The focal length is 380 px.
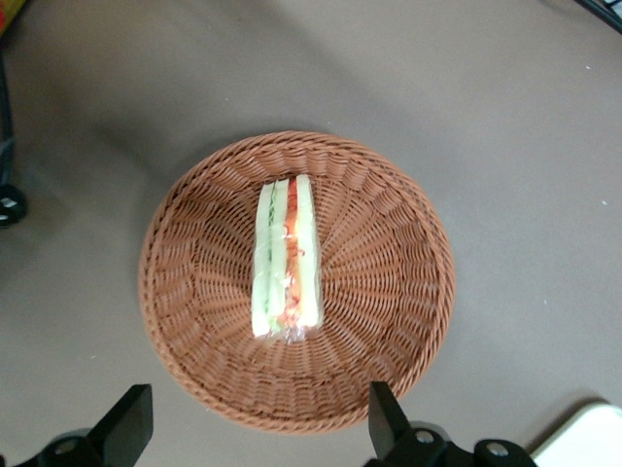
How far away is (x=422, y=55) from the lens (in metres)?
0.36

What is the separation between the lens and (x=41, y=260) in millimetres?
395

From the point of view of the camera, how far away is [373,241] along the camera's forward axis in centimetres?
37.8

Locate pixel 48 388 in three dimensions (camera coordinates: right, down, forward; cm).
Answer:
(-29.9, 16.9, 42.1)

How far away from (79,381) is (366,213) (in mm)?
369

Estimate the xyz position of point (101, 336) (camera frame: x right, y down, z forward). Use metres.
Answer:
(-0.233, 0.107, 0.411)

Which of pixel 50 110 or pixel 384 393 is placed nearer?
pixel 384 393

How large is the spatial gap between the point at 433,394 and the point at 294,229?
268mm

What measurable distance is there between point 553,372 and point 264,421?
1.069ft

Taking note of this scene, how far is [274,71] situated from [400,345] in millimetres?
298

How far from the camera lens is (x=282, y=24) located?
357 millimetres

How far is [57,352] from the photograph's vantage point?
1.358 feet

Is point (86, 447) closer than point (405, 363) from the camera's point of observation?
Yes

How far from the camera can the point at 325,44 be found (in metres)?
0.36

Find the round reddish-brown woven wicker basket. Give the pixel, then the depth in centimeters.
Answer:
(297, 280), 28.7 centimeters

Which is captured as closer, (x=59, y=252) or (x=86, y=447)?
(x=86, y=447)

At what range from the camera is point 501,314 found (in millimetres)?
411

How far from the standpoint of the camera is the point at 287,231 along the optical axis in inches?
12.10
